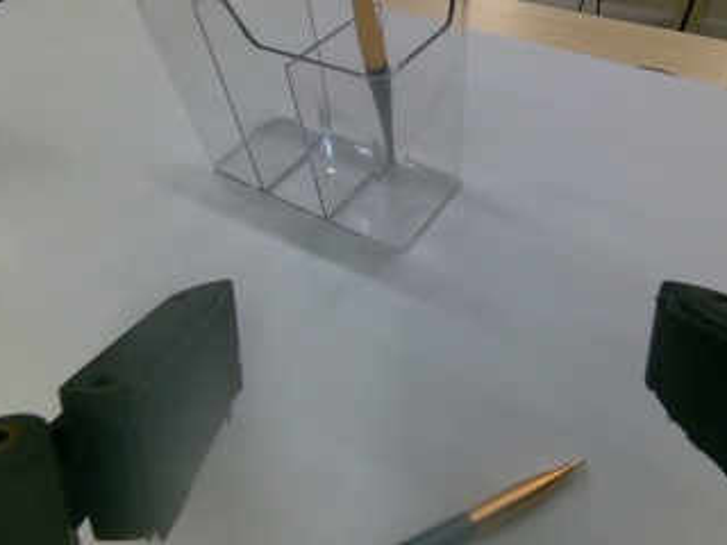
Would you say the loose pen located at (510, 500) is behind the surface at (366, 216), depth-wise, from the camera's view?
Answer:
No
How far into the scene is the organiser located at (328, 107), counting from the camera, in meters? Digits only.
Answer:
0.178
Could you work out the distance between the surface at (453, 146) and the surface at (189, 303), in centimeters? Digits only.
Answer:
16.7
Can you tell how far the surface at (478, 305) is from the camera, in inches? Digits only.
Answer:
7.8
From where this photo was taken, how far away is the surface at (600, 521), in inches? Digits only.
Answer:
5.6
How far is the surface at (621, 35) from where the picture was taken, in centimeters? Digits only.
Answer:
35.3
